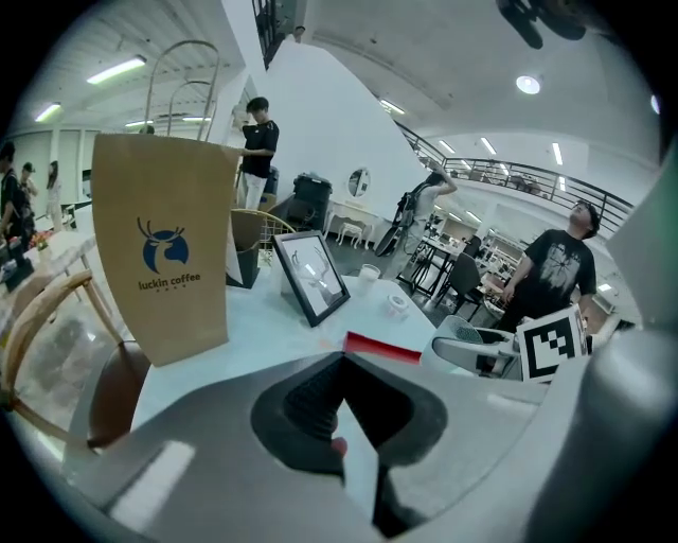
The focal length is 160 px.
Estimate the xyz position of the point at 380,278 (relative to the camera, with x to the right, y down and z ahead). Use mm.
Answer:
(562, 69, 2207)

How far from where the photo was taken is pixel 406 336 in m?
0.361

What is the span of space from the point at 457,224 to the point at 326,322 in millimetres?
5458

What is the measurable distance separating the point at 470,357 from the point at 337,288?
12.14 inches

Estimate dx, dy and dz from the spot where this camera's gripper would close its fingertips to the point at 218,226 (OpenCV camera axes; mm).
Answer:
(-127, -100, 22)

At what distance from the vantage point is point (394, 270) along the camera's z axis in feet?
6.562

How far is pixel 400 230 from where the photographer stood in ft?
5.756

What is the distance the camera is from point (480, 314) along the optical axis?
220.1cm

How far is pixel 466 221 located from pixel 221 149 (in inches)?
214.71

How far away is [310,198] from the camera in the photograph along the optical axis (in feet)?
6.905

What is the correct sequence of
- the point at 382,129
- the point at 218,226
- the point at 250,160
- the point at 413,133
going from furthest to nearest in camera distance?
the point at 413,133, the point at 382,129, the point at 250,160, the point at 218,226

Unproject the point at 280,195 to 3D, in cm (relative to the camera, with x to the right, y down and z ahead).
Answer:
(-101.2, -130.1, 243.0)

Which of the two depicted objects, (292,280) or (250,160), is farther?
(250,160)

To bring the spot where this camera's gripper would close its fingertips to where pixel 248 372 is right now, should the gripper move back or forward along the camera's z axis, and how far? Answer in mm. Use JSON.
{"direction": "forward", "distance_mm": 83}

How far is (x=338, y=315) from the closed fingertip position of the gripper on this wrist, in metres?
0.256

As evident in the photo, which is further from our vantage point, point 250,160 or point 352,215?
point 352,215

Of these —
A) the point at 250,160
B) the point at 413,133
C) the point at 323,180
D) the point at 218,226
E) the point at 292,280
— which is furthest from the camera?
the point at 413,133

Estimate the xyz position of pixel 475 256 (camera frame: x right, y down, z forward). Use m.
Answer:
(2.322, -0.301, 2.289)

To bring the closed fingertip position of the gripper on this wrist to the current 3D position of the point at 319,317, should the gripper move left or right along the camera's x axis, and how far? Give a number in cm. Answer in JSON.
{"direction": "left", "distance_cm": 5.2}

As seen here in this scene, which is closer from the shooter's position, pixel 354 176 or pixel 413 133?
pixel 354 176

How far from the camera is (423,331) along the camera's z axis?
39.2cm

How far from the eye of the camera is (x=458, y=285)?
155.8 centimetres

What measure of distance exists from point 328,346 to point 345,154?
3.127m

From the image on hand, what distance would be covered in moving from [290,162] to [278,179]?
1.568 feet

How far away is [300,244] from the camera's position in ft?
1.149

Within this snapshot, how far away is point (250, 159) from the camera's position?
52.56 inches

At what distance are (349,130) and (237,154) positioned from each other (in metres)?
3.227
